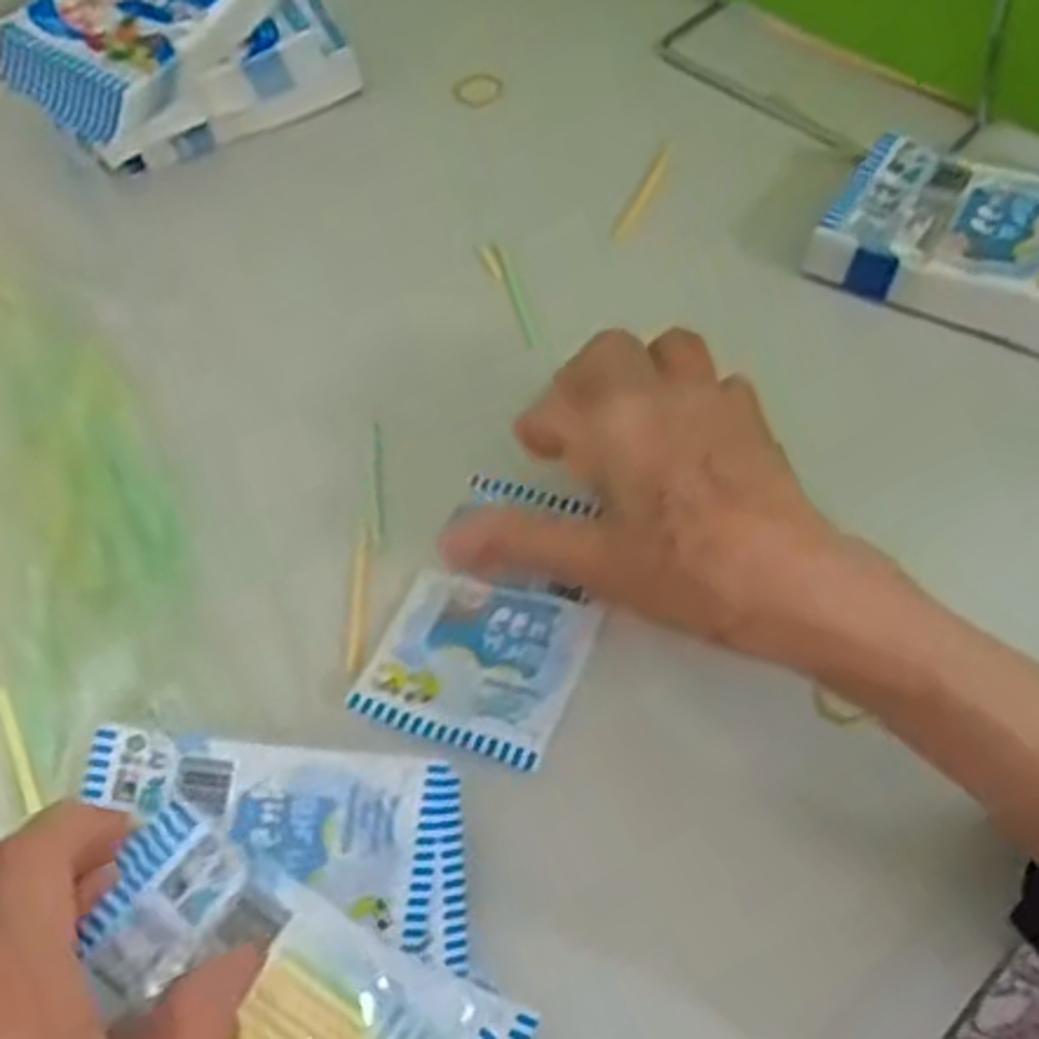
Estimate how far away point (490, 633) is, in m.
0.435
